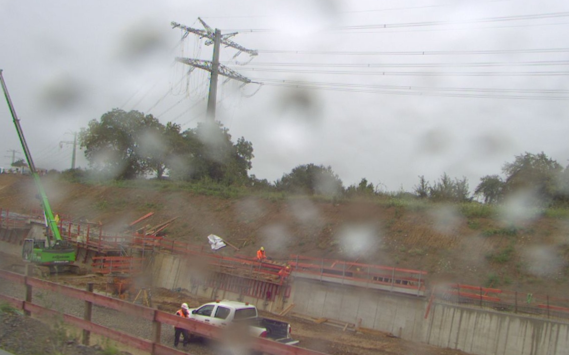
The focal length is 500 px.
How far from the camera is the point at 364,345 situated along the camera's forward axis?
23.0 meters

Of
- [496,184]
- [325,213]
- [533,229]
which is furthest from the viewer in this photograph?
[496,184]

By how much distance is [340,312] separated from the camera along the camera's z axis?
31797 mm

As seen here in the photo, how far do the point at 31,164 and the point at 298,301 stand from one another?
25.3m

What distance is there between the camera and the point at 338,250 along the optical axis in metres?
37.7

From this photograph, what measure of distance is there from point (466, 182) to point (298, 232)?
19.2 m

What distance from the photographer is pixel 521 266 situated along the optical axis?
3007cm

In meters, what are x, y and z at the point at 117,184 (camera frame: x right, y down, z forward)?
(-23.60, 1.14, 71.76)

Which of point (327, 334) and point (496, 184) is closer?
point (327, 334)

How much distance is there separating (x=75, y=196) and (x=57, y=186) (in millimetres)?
10218

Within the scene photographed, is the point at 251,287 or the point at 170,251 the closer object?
the point at 251,287

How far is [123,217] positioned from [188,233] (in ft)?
42.9

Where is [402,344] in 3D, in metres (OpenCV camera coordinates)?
(5.81, 7.87, 23.52)

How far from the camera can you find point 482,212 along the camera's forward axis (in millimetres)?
36828

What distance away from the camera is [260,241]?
1677 inches

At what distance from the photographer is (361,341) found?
2385 centimetres

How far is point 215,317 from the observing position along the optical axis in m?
18.9

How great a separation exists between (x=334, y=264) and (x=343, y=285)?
3665mm

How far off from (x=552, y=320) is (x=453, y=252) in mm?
9314

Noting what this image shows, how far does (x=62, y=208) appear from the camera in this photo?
6627 centimetres

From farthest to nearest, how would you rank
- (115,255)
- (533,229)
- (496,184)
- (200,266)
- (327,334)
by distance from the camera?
(496,184)
(115,255)
(200,266)
(533,229)
(327,334)

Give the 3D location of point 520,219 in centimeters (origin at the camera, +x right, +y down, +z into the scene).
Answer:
(1678, 288, 3456)
